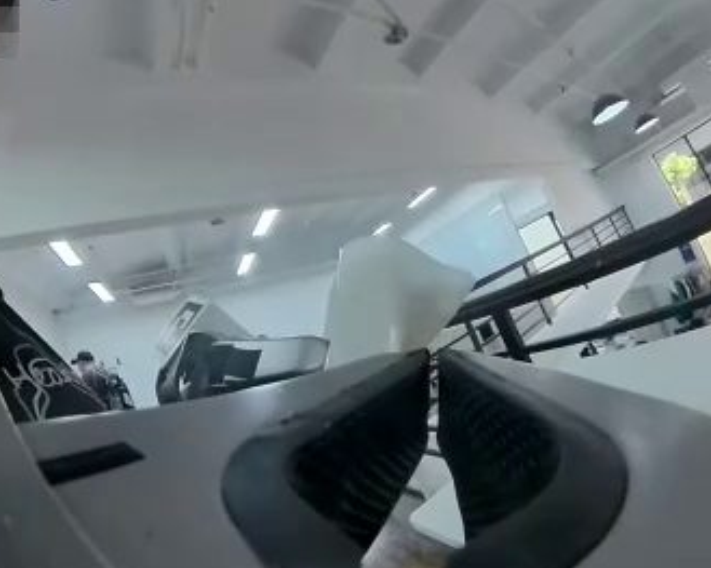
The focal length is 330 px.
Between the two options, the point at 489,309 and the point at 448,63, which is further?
the point at 448,63

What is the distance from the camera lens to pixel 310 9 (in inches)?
120.16

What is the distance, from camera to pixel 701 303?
0.687 meters

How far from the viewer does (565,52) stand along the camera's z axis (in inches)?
166.30

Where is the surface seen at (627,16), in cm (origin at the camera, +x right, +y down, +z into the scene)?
(488.3, -476.4, 327.8)

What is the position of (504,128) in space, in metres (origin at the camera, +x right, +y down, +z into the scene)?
(2.922, -3.049, 5.501)

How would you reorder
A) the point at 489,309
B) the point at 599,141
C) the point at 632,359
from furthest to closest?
the point at 599,141 > the point at 489,309 > the point at 632,359

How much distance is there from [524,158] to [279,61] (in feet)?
16.428

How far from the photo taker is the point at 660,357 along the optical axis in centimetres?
68.3

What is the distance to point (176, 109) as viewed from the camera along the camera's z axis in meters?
3.116

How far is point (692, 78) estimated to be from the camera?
12.495 ft

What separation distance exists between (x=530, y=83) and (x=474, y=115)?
1556 mm

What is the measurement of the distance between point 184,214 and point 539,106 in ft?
22.807

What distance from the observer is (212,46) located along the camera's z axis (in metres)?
3.095

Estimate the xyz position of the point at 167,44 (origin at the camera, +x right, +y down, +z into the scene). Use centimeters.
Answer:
(-210.1, -228.3, 269.2)

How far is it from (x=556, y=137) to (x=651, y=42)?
316.8cm

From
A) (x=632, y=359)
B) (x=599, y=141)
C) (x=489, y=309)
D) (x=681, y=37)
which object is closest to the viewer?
(x=632, y=359)

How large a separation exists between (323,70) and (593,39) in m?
5.181

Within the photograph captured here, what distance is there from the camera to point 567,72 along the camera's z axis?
4719 millimetres

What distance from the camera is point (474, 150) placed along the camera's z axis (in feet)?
16.979

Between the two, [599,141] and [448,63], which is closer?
[448,63]

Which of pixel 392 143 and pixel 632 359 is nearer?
pixel 632 359

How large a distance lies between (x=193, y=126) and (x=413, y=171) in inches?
118.62
